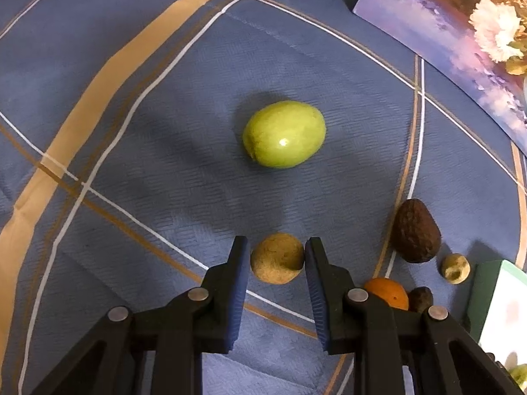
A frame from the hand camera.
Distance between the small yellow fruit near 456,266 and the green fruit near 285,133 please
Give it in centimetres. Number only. 16
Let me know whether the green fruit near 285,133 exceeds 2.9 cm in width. Yep.
